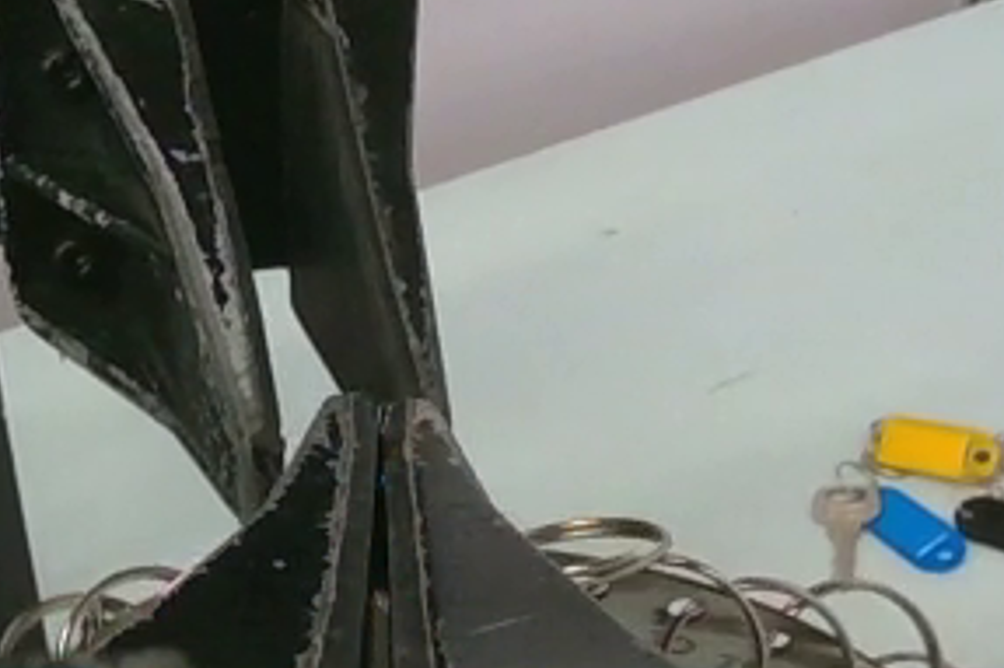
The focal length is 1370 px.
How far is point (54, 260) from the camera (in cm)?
19.5
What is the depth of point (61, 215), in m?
0.19
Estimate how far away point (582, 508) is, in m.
0.56
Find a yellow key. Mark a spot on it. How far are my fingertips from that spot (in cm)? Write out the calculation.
Where the fingertips would meet: pixel (382, 428), depth ~ 14.9 cm
Yellow key: pixel (904, 442), depth ~ 54.3 cm
Ahead = object depth - fingertip depth = 54.3 - 14.9 = 39.4 cm
Right of the fingertips ~ 20.4 cm
Down from the fingertips ~ 5.0 cm
Total distance = sqrt(ahead**2 + right**2 + down**2) = sqrt(39.4**2 + 20.4**2 + 5.0**2) = 44.6 cm
